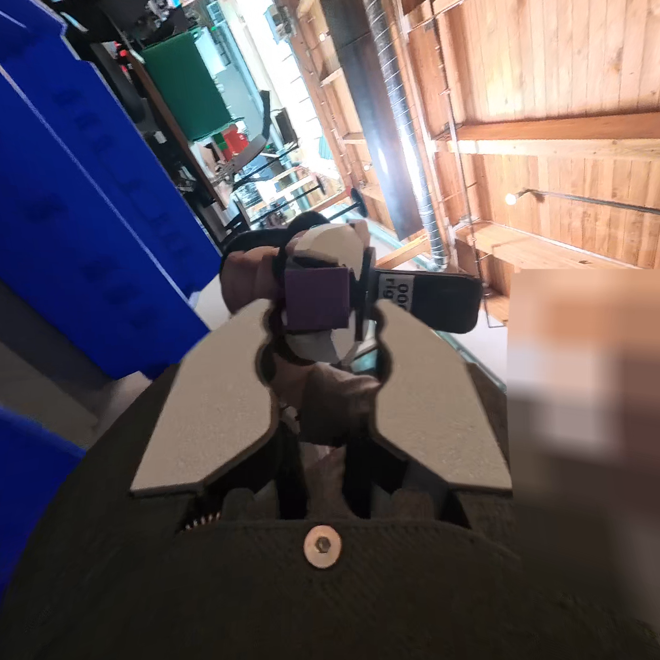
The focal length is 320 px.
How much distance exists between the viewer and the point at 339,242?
0.16m

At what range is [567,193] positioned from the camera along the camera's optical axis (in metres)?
3.07

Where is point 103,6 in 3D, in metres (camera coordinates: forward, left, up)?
(1.538, 1.114, 1.592)

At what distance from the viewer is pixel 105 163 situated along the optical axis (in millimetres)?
355

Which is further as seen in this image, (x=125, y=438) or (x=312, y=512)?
(x=312, y=512)

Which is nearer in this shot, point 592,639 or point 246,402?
point 592,639

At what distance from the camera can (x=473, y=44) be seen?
3.19 m

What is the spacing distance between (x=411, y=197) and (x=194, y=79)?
3.55 metres

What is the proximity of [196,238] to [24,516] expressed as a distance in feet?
1.23

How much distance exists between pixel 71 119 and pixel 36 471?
1.303 ft

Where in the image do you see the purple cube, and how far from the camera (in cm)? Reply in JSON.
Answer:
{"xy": [317, 299], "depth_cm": 13.2}

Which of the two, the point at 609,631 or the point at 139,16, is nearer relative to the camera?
the point at 609,631

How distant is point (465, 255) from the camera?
4.75 m

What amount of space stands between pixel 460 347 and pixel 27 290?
15.538 feet

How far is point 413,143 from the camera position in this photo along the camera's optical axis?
3.71 metres

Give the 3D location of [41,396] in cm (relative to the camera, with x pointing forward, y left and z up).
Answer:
(21.3, 19.5, -4.4)

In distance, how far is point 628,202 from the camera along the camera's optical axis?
2.60 metres

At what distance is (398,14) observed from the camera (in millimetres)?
3175
